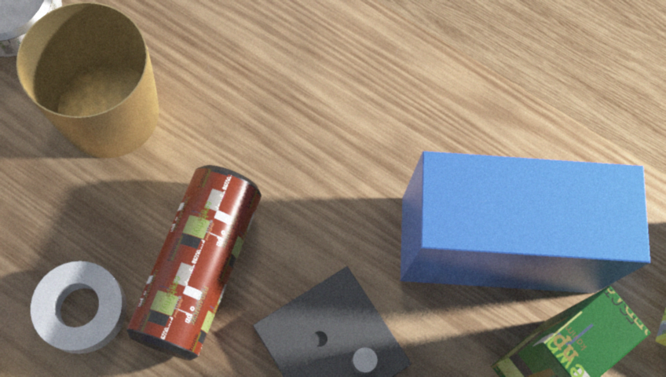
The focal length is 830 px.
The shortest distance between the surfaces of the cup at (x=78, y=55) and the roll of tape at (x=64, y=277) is 8.5 cm.
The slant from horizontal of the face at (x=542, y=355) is 90°.
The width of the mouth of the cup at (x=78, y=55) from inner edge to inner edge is 8.7 cm.
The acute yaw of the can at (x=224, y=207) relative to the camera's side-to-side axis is 71°.
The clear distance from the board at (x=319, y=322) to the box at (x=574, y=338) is 6.0 cm.
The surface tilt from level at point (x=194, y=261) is 8°.
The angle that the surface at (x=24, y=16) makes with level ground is 0°.
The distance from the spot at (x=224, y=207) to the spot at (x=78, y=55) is 17.6 cm.
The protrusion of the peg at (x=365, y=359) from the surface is 1.7 cm.
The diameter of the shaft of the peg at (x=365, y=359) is 1.7 cm.
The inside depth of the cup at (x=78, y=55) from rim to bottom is 8.5 cm.
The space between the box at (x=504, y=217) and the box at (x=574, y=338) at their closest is 2.3 cm.
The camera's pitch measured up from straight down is 19°.
